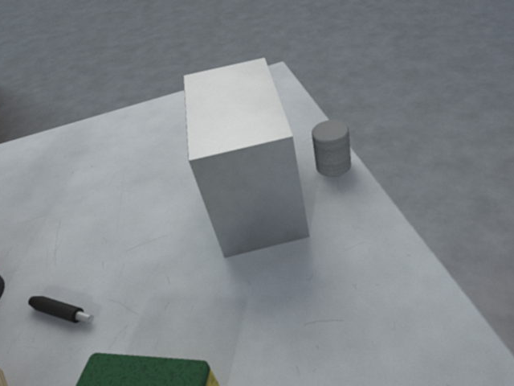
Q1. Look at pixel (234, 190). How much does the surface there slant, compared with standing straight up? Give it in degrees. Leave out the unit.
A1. 0

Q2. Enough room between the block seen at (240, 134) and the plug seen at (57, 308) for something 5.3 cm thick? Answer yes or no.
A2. Yes.

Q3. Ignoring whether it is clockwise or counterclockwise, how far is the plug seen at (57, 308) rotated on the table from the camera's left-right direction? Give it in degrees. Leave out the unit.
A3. 25

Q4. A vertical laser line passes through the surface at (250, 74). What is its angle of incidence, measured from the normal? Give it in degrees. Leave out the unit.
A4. 0

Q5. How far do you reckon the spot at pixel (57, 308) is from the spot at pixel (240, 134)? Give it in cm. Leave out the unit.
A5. 16.1

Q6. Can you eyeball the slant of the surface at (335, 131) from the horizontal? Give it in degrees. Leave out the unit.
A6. 0

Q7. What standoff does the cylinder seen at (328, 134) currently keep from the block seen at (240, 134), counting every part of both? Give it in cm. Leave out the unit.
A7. 2.2

